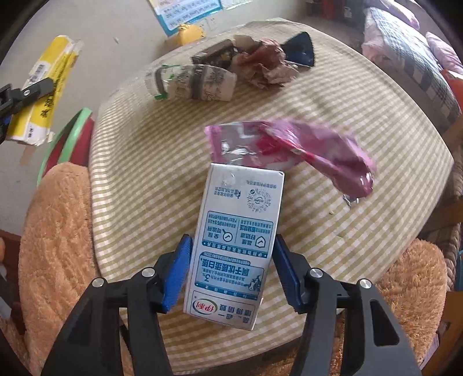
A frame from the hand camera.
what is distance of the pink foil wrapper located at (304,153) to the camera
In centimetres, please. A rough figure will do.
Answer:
About 12 centimetres.
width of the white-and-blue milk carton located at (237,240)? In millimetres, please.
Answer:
About 49 millimetres.
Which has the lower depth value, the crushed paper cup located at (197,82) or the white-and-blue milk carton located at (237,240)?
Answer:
The white-and-blue milk carton.
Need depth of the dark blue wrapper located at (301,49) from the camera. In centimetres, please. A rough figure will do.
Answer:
About 17 centimetres.
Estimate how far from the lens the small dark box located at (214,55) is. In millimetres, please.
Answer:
About 183 millimetres.
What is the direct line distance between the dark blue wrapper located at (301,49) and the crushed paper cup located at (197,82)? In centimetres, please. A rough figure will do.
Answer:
About 16 centimetres.
